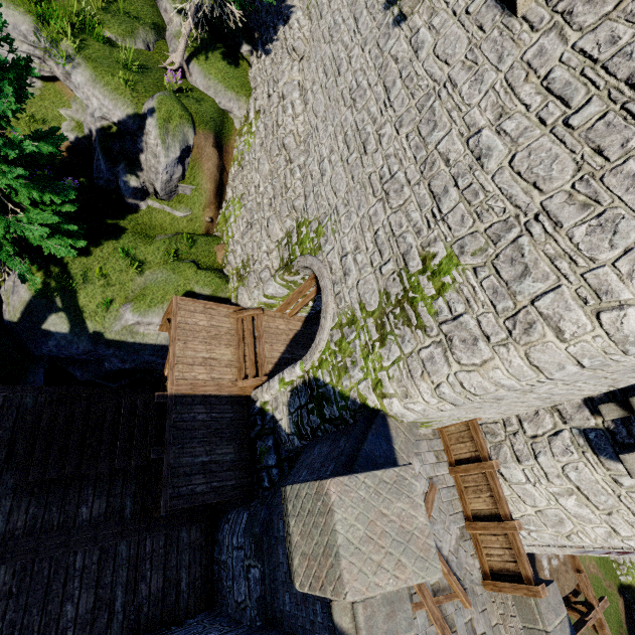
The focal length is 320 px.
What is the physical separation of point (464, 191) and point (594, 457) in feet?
21.8

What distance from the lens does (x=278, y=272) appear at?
400 inches

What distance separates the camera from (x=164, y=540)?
9.02m

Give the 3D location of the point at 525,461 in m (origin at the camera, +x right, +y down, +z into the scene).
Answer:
(5.31, 3.67, 8.21)

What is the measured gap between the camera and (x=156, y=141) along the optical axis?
10618 mm

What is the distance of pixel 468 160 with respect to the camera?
5.48 meters

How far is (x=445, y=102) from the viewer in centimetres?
608

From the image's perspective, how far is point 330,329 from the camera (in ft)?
25.9

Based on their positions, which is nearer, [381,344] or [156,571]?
[381,344]

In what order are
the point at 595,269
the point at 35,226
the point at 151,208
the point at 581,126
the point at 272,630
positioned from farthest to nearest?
the point at 151,208, the point at 35,226, the point at 272,630, the point at 581,126, the point at 595,269

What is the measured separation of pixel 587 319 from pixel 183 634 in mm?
10396

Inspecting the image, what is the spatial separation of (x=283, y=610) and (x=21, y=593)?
629cm

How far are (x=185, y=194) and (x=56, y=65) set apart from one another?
5.08 meters

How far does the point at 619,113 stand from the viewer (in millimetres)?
3888

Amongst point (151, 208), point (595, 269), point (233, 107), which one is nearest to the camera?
point (595, 269)

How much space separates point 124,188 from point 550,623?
52.9 feet

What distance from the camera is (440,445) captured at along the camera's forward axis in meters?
8.39

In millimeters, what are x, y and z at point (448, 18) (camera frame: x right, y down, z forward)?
(2568, -5867, 6333)

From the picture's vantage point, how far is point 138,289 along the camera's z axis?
37.2 ft

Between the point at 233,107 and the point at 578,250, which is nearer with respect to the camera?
the point at 578,250

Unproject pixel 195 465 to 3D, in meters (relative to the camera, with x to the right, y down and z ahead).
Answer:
(-3.22, 3.91, 8.50)

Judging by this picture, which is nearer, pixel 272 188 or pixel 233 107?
pixel 272 188

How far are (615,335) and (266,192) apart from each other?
1046 cm
